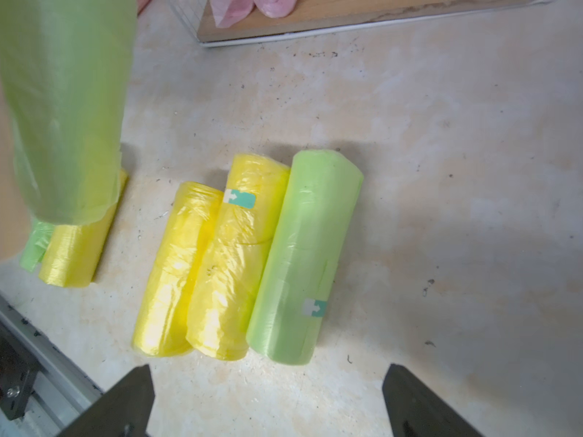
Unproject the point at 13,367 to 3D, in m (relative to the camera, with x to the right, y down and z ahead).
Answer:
(-0.354, 0.176, 0.271)

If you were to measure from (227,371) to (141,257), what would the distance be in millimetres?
148

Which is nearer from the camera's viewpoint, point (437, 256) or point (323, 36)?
point (437, 256)

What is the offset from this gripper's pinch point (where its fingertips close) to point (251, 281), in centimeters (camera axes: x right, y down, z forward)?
(-2.0, -1.5, 7.2)

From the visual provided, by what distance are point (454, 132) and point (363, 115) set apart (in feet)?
0.203

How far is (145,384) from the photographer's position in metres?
0.080

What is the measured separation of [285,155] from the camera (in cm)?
22.0

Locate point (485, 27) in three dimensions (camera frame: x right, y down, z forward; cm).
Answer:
(13.2, -12.2, 18.8)

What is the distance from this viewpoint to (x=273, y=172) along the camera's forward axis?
170 mm

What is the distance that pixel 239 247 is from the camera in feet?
0.538

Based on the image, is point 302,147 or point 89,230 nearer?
point 302,147

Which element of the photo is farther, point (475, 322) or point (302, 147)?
point (302, 147)

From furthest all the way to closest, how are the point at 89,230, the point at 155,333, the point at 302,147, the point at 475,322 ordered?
1. the point at 89,230
2. the point at 302,147
3. the point at 155,333
4. the point at 475,322

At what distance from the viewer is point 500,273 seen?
0.514 feet

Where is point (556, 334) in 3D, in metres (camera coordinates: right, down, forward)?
(0.143, 0.059, 0.144)

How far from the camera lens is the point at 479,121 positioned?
17.7 centimetres

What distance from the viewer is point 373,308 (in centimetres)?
17.4

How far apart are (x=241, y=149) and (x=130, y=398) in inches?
7.98

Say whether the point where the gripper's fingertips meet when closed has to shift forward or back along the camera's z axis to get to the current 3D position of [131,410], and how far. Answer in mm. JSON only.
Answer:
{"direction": "back", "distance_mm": 21}

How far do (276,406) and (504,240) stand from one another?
187mm

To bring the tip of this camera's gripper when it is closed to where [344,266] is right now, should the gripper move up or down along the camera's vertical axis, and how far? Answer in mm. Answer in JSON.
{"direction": "up", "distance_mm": 21}

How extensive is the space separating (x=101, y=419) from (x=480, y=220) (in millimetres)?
205

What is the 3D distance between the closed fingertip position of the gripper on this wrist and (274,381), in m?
0.113

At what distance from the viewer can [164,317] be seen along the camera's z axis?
0.177 metres

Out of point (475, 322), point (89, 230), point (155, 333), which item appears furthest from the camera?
point (89, 230)

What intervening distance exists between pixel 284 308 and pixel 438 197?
124mm

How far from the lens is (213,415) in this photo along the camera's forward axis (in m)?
0.195
